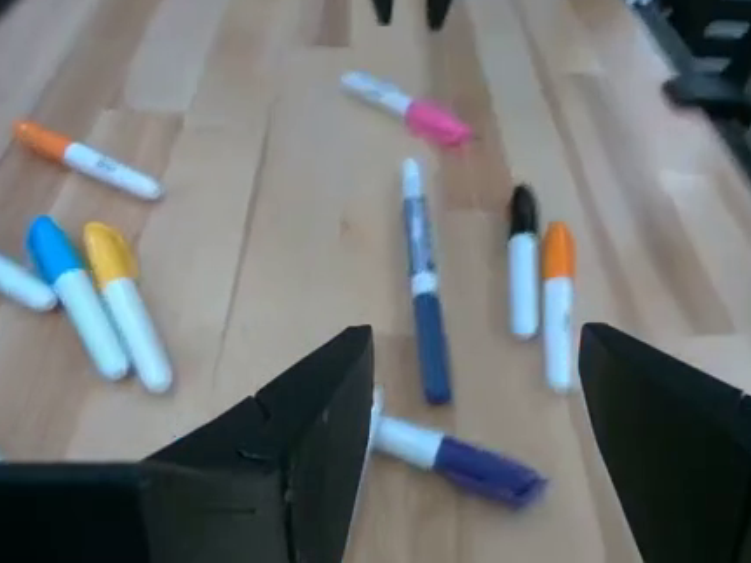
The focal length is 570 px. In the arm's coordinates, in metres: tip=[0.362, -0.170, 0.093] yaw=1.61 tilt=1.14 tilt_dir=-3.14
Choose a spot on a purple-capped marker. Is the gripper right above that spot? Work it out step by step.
Purple-capped marker: at (453, 455)
Where the gripper would land: (439, 536)
Offset right in the image: about 0.004 m
Offset up in the image: about 0.022 m
Image right, in the arm's axes = (cos(yaw), sin(yaw)) = (cos(1.61), sin(1.61)) = (-0.039, 0.999)
Image up, in the arm's axes = (-sin(yaw), cos(yaw)) = (-0.999, -0.039)
Move = offset right * image right + offset up * image up = 0.004 * (-0.039, 0.999) + 0.022 * (-0.999, -0.039) = (-0.022, 0.003) m
Goal = tip + move = (0.362, -0.170) + (-0.022, 0.003) = (0.340, -0.167) m
Distance to move = sqrt((-0.022)^2 + 0.003^2) = 0.022 m
Lined up (within 0.02 m)? 0.022 >= 0.02, so no
